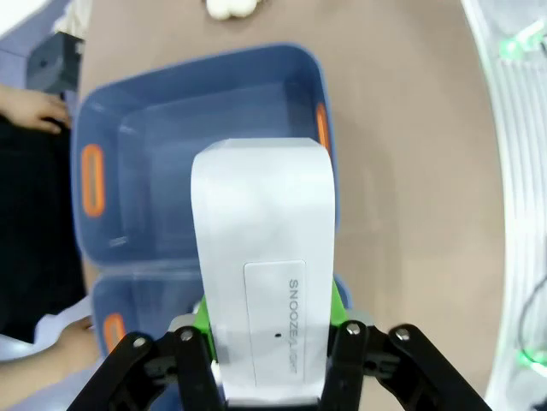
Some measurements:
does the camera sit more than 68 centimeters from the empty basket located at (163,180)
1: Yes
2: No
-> 2
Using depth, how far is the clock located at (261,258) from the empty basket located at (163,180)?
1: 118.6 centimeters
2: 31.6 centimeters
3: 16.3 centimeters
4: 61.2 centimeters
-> 2
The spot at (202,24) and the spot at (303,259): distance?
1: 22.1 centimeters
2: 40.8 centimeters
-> 2
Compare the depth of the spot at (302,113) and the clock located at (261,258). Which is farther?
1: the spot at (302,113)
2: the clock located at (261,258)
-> 1
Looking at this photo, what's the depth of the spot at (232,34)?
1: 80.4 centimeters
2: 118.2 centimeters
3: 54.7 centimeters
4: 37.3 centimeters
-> 4
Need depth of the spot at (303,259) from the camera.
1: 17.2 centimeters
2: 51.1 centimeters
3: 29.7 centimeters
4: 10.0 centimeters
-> 4
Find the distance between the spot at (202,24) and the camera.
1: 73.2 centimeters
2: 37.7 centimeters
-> 2
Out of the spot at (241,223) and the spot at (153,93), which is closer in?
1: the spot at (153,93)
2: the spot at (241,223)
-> 2
